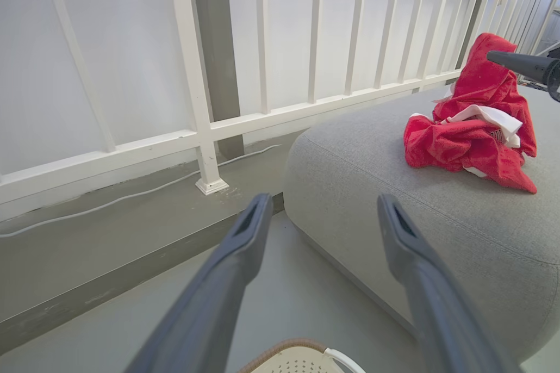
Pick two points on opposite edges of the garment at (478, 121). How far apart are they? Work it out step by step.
True span ≈ 20.2 cm
Edges: (468, 170), (498, 36)
Apparent span = √((498 - 468)² + (170 - 36)²) = 137 px
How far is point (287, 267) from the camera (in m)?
0.653
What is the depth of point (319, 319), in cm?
55.4
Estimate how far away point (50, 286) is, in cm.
48.5
